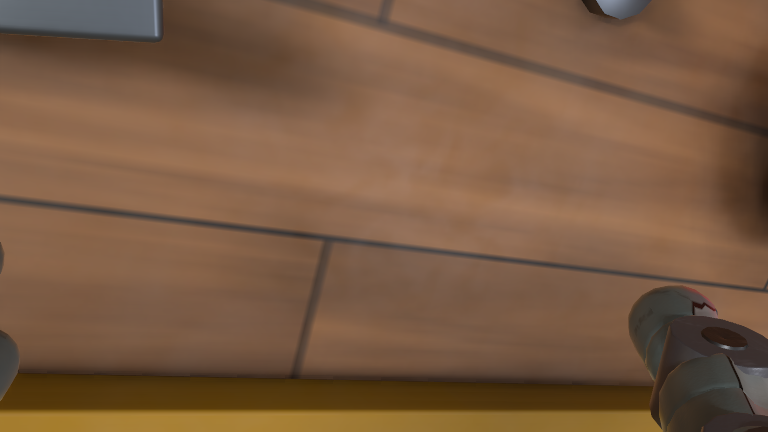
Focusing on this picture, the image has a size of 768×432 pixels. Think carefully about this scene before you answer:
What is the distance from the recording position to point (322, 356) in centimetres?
27.4

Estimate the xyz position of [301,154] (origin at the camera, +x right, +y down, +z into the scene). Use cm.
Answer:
(-3.3, -2.5, 23.6)

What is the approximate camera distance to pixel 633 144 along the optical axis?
0.29 m

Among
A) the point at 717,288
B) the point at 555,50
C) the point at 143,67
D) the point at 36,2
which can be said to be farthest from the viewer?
the point at 717,288

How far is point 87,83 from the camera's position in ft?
0.66

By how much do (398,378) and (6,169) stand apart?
0.625ft

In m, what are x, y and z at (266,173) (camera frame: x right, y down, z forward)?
(-0.046, -0.017, 0.234)

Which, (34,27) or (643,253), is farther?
(643,253)

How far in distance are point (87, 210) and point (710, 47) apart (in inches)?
11.23

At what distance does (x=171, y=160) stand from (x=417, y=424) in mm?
161

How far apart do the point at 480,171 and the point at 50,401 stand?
19.5cm

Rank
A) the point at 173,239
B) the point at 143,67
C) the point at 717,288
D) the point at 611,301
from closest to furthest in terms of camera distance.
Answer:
the point at 143,67
the point at 173,239
the point at 611,301
the point at 717,288

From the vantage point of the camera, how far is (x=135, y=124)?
0.695ft

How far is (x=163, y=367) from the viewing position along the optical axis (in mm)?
249

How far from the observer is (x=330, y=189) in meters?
0.25

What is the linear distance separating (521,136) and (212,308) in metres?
0.15

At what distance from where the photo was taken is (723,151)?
312 millimetres

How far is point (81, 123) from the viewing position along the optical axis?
0.21 m

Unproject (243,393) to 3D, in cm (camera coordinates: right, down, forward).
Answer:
(-6.0, 7.6, 25.2)

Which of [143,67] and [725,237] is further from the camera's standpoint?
[725,237]

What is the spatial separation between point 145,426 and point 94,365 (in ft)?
0.11

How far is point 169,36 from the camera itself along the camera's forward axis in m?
0.20

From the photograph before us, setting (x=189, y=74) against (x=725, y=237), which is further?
(x=725, y=237)
